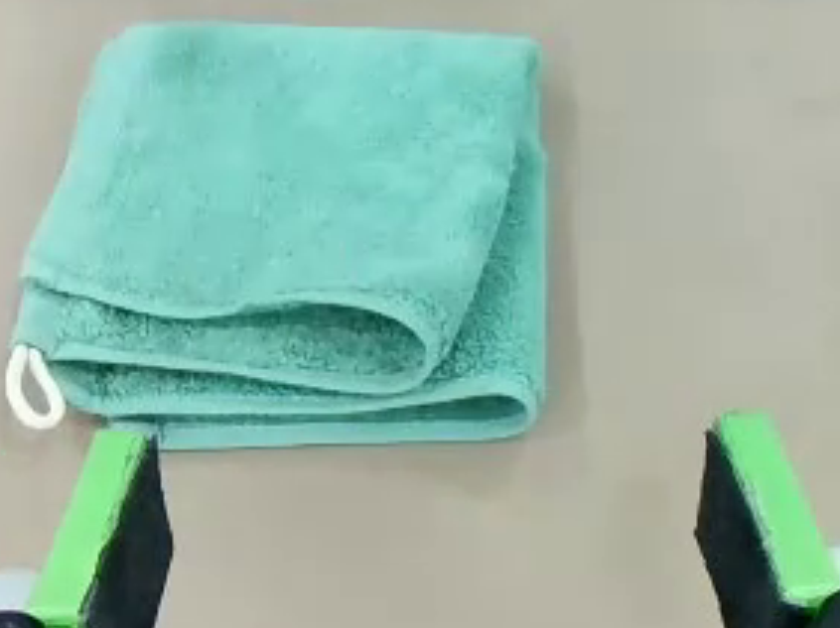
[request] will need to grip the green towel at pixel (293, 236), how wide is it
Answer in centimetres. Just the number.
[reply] 19.1
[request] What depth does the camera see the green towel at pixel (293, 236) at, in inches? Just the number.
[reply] 15.3
